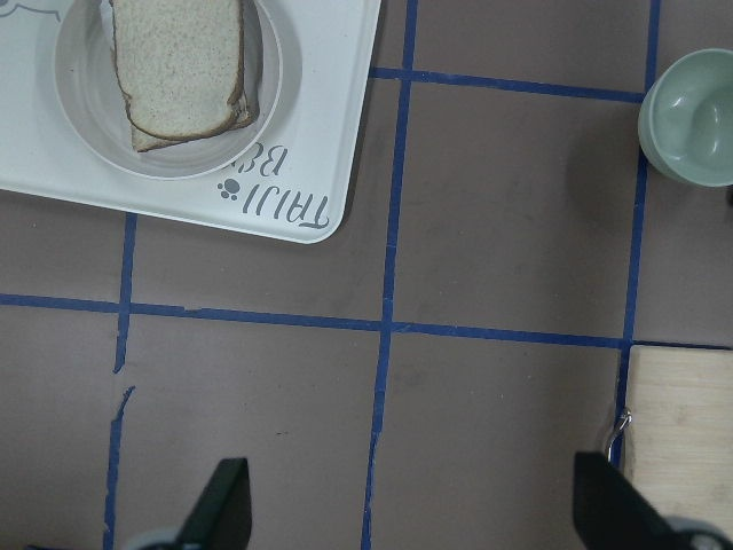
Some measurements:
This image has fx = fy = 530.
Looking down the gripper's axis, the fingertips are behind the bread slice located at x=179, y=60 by 12.2 inches.
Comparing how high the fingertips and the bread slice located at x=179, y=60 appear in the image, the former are lower.
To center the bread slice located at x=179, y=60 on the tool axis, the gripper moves 6.8 inches left and 8.1 inches up.
